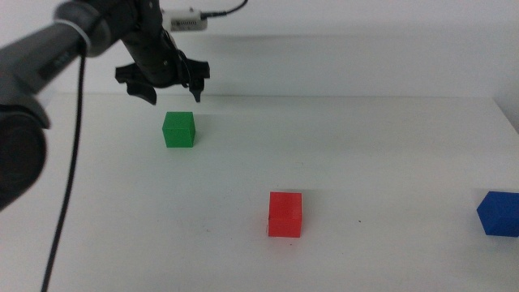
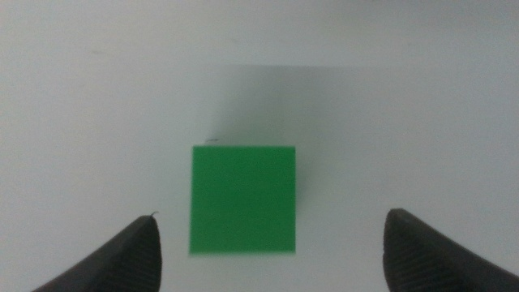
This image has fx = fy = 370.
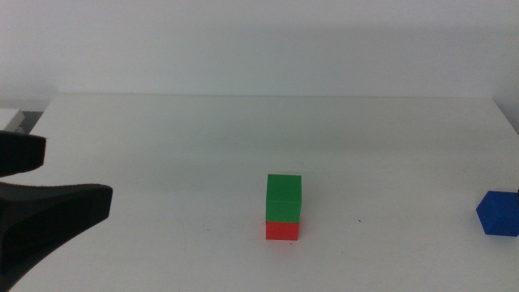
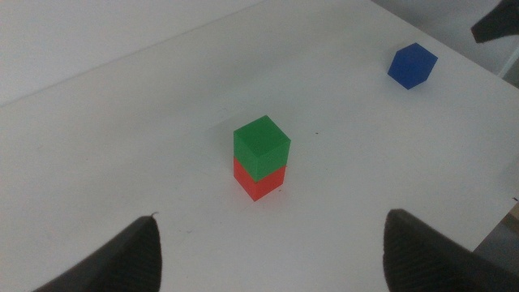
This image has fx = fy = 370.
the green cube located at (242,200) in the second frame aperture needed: 5 centimetres
